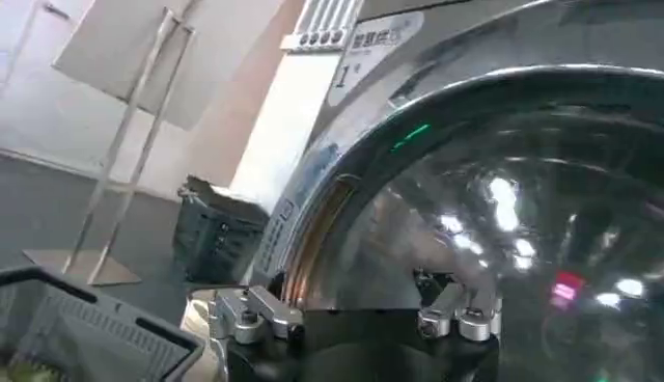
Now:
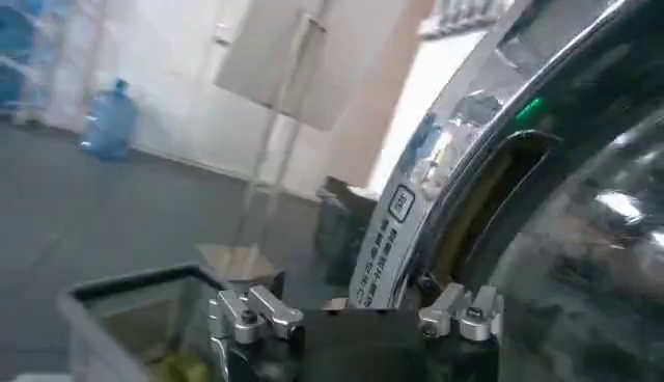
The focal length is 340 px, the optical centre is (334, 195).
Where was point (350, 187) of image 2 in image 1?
[212, 186]
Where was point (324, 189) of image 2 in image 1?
[185, 188]
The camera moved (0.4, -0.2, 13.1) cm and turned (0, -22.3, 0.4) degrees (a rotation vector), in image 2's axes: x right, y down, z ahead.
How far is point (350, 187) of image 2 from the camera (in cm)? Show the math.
Match in image 1: (212, 186)
Lens distortion: small
Corrected for the turn = (212, 186) rotated by (0, 22.3, -0.4) degrees = (349, 187)
Shift in x = 349 - 350 = -1 px, too small to triangulate
Estimated depth ≈ 178.7 cm
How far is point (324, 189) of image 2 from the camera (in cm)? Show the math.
Match in image 1: (185, 188)
Lens distortion: small
Corrected for the turn = (185, 188) rotated by (0, 22.3, -0.4) degrees = (326, 189)
Shift in x = 326 - 324 = 2 px, too small to triangulate
Estimated depth ≈ 175.0 cm
